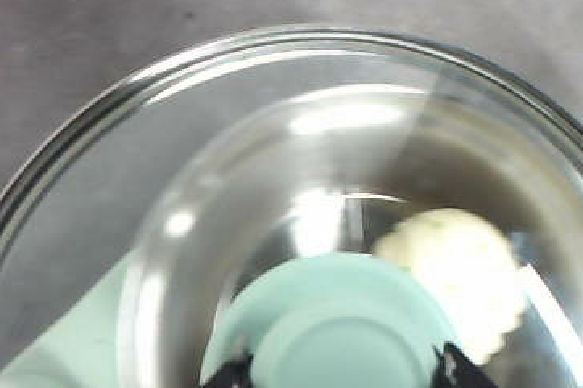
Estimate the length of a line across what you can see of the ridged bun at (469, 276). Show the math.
Actual size ≈ 3.8 cm
Edge pixels: (413, 215), (515, 327)
Apparent size = √((515 - 413)² + (327 - 215)²) = 151 px
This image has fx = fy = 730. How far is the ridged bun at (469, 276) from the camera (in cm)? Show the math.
Depth = focal length × actual size / apparent size = 730 × 3.8 / 151 = 18.4 cm
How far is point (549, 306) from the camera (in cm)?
17.5
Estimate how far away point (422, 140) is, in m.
0.180
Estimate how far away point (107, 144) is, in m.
0.164
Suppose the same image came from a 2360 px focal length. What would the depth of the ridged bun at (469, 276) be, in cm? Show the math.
Depth = focal length × actual size / apparent size = 2360 × 3.8 / 151 = 59.4 cm
